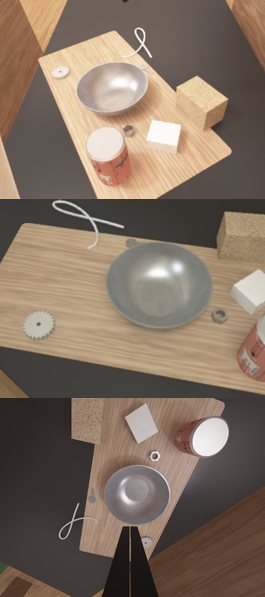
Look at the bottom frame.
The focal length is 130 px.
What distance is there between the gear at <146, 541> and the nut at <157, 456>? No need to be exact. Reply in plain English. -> The direct distance between the gear at <146, 541> and the nut at <157, 456> works out to 31 cm.
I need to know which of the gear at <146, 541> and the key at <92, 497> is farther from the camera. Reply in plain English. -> Comparing the gear at <146, 541> with the key at <92, 497>, the object at greater depth is the gear.
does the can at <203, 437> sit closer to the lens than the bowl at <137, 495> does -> yes
